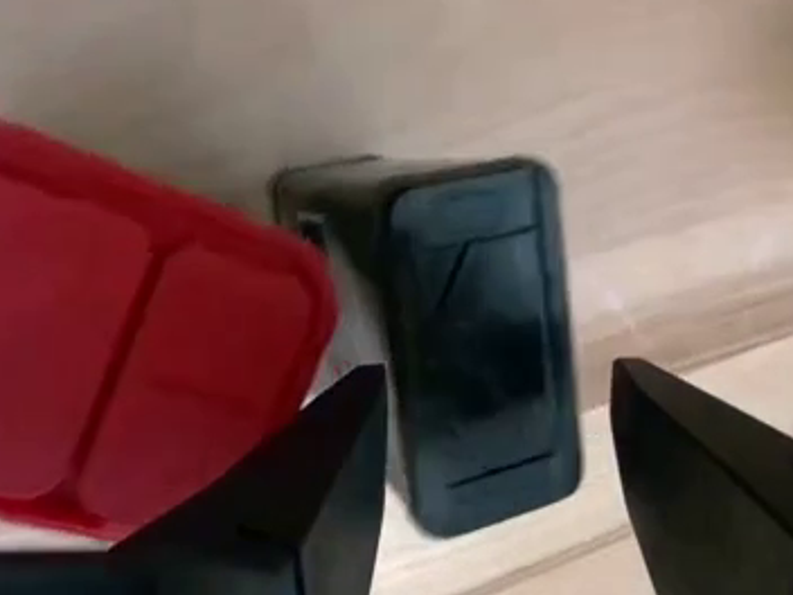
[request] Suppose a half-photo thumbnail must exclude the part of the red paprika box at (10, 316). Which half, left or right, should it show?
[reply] Right
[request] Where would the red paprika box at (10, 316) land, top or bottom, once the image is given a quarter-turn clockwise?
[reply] Top
